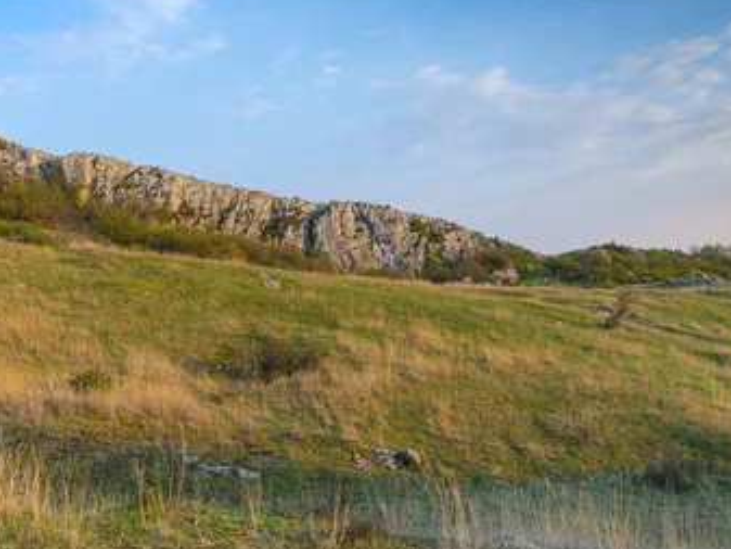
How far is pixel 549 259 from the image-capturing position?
211 ft

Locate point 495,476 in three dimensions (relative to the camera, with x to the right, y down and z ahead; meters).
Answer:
(2.19, 3.38, 9.97)

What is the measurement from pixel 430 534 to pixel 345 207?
67.0 meters

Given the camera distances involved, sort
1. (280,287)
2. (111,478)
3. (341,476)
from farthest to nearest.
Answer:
(280,287) > (341,476) > (111,478)

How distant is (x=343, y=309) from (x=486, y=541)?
55.6ft

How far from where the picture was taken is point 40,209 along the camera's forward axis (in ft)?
150

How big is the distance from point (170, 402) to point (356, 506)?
4839mm

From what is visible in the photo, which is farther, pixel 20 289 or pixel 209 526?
pixel 20 289

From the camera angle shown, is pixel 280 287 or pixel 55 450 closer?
pixel 55 450

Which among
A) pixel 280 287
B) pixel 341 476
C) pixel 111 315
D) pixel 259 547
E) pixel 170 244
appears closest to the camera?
pixel 259 547

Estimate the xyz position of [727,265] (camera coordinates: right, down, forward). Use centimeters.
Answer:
(4021, -110, 6402)

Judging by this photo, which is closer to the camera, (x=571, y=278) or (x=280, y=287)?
(x=280, y=287)

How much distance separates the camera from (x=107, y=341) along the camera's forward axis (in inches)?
585

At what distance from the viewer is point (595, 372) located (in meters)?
16.7

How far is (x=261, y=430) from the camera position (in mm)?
10209

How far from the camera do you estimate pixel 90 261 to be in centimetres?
2294

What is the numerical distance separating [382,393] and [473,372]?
3.47 m

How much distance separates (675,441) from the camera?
483 inches

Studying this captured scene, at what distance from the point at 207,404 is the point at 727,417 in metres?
11.6

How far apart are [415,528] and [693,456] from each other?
365 inches

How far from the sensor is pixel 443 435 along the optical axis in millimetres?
11425

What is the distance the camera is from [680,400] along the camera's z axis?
47.9 feet

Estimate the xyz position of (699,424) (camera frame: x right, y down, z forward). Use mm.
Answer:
(7408, 3286, 13042)
